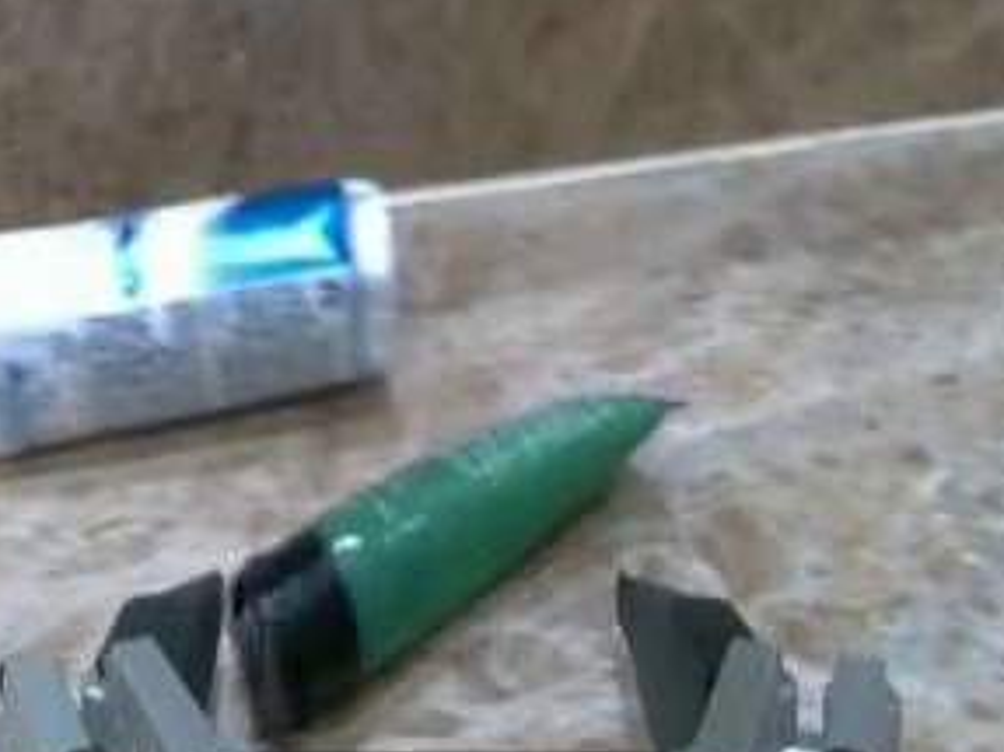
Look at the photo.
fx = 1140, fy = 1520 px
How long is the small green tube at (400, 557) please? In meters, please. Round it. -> 0.09 metres
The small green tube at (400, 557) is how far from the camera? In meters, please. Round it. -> 0.22 metres
